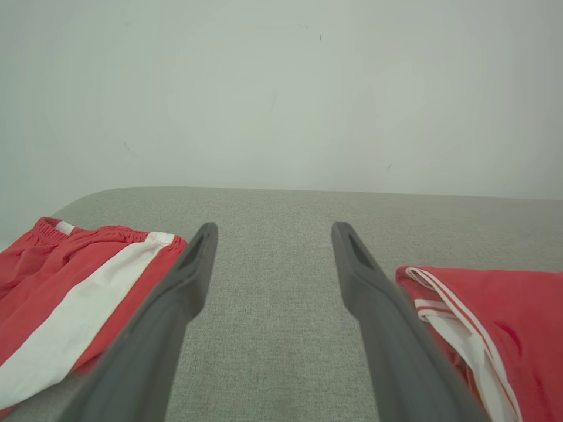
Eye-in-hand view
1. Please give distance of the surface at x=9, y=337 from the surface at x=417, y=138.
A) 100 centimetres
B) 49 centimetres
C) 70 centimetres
C) 70 centimetres
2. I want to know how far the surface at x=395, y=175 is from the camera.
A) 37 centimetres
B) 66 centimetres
B) 66 centimetres
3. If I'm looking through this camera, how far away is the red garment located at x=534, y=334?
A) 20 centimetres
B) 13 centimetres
A) 20 centimetres
